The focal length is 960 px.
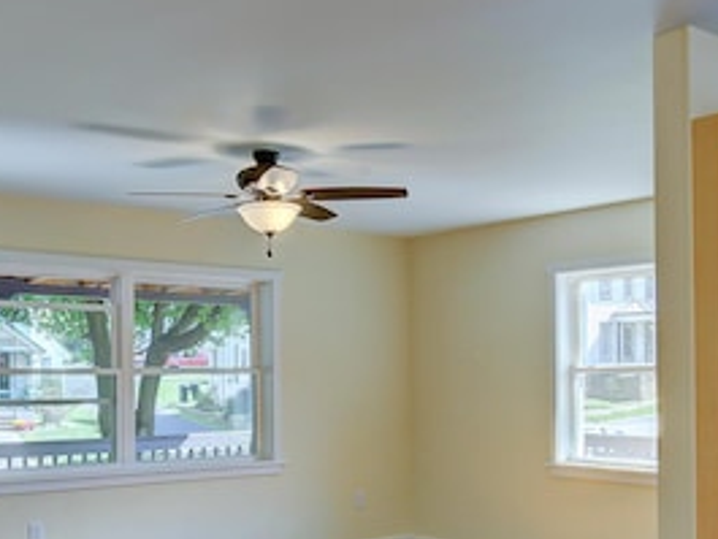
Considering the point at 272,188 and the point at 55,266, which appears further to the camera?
the point at 55,266

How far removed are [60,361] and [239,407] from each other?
130cm

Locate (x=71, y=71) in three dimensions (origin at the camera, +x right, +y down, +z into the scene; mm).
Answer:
(-1001, -680, 3543)

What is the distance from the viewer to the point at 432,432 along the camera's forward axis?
7.19 metres

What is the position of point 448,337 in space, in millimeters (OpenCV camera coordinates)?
(668, 510, 7091)

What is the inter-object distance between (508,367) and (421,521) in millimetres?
1511

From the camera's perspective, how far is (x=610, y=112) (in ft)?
13.0

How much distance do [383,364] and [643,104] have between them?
380 cm

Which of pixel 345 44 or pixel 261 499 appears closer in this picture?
pixel 345 44

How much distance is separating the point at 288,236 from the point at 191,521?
2.06 metres

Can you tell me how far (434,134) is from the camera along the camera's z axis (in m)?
4.36

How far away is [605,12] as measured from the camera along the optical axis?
292cm

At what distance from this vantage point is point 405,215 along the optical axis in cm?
640

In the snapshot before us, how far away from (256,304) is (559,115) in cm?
328

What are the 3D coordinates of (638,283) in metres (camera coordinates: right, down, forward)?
(1.74, 0.09, 5.91)

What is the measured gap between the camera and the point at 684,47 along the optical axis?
303 cm

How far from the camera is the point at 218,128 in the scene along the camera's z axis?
4309mm

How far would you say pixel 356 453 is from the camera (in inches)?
277

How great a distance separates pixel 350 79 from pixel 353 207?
248cm

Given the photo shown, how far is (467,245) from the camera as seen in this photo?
6962 mm

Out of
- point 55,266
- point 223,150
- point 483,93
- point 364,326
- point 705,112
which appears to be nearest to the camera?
point 705,112

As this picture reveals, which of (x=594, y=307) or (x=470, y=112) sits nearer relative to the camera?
(x=470, y=112)

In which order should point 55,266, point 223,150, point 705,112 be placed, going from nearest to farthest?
point 705,112 → point 223,150 → point 55,266
